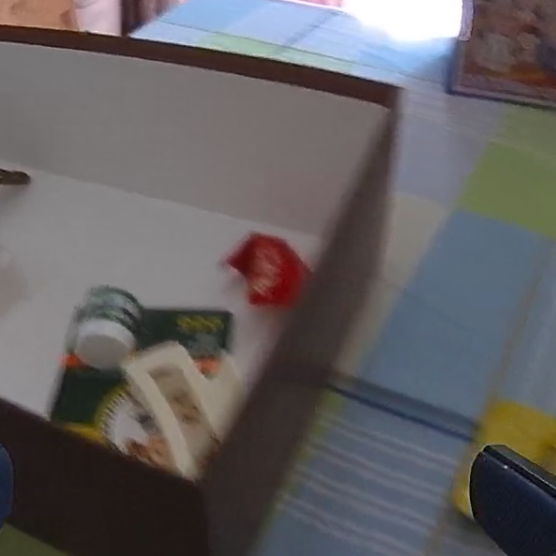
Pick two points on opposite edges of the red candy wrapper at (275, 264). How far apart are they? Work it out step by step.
Real span ≈ 3.5 cm
Edges: (248, 292), (291, 248)
Apparent span = √((291 - 248)² + (292 - 248)²) = 62 px
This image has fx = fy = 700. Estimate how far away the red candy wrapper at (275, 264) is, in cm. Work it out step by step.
Depth = focal length · real span / apparent span = 700 · 3.5 / 62 = 39.5 cm
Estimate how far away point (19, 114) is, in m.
0.468
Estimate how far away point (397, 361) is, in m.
0.366
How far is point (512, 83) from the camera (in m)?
0.547
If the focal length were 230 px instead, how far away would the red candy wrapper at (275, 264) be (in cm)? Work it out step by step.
Depth = focal length · real span / apparent span = 230 · 3.5 / 62 = 13.0 cm
